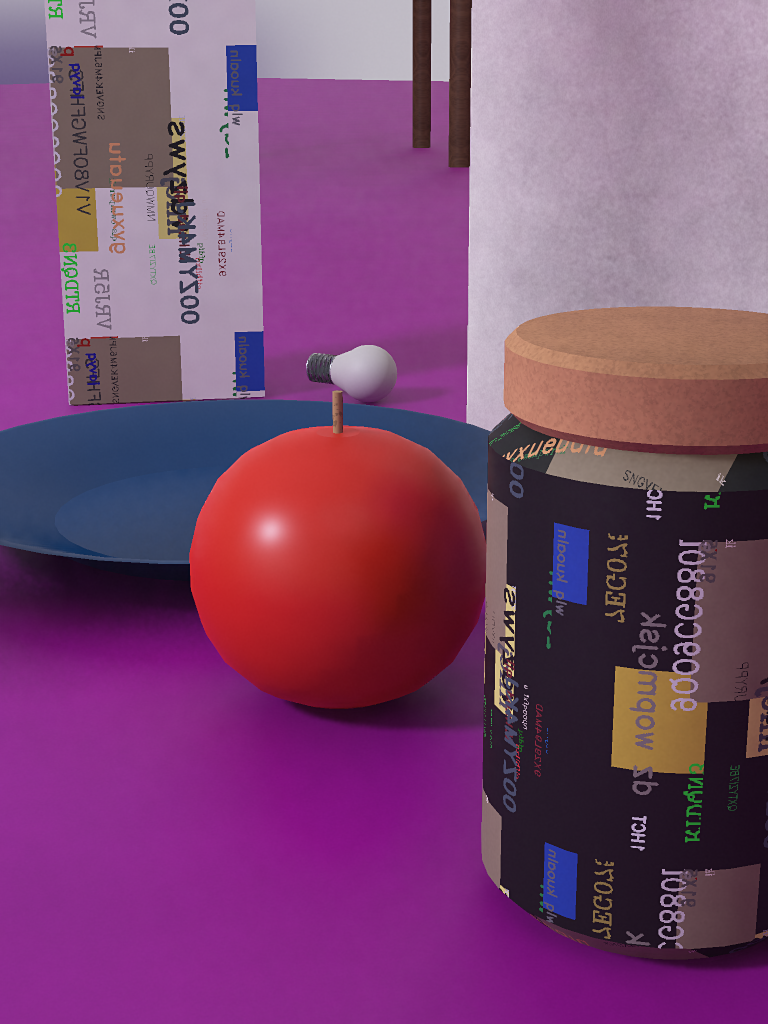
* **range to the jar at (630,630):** 267 millimetres.
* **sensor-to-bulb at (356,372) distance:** 718 millimetres.
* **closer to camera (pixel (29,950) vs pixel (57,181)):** Pixel (29,950).
